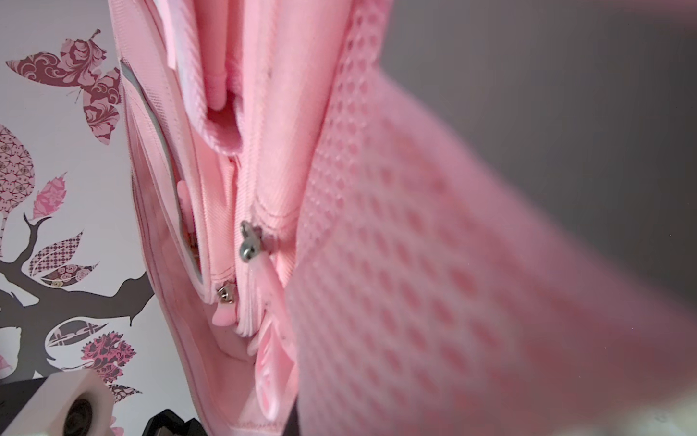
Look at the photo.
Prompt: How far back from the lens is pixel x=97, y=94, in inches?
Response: Roughly 21.3 in

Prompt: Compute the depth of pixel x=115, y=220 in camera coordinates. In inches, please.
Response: Roughly 22.4 in

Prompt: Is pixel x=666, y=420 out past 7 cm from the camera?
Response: Yes

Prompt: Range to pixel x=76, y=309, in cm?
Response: Roughly 55.3 cm

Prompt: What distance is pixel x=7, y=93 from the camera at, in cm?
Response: Roughly 48.3 cm

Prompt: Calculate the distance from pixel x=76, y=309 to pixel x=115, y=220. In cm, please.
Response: Roughly 15.4 cm

